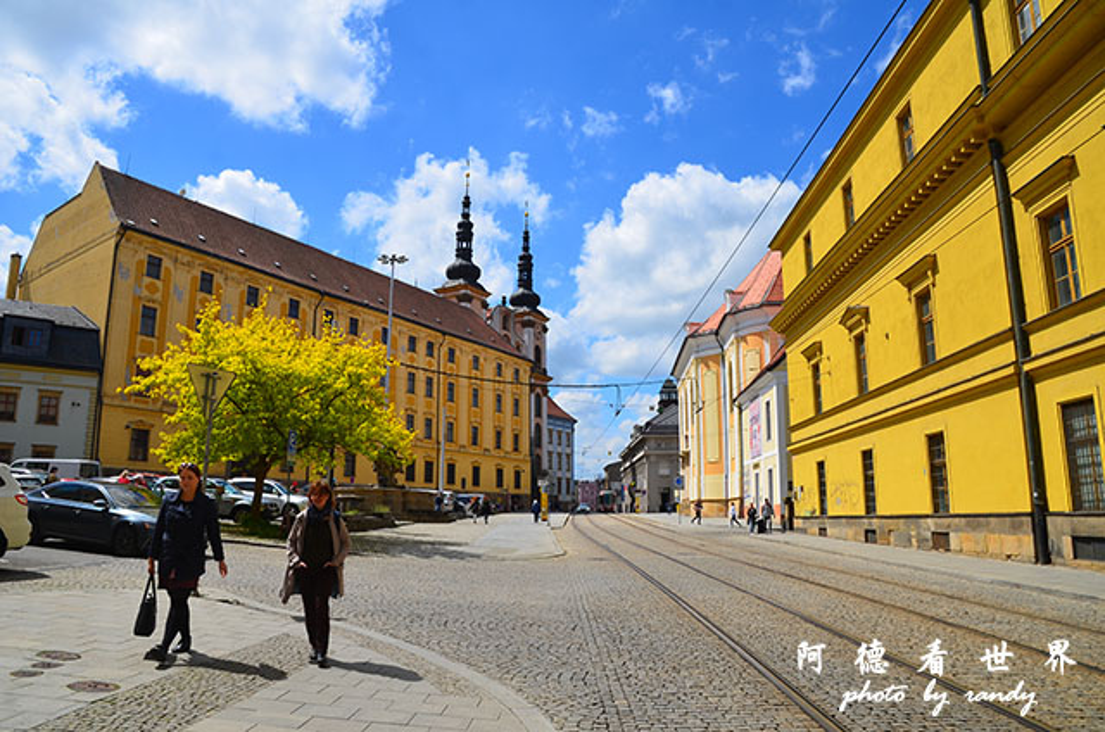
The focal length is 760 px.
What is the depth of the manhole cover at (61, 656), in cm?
618.0
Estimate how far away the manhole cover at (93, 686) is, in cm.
539.5
